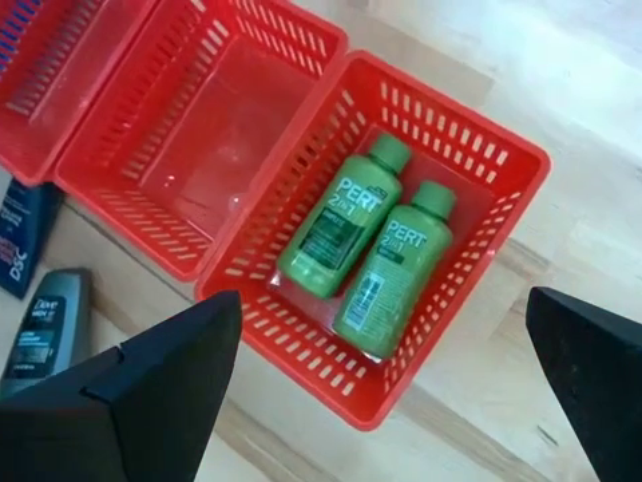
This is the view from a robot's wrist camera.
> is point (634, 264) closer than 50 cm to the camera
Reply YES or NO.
YES.
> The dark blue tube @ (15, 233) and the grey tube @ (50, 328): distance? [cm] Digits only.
8.0
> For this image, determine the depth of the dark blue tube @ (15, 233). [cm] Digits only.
31.4
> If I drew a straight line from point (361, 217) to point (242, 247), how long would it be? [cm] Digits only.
6.6
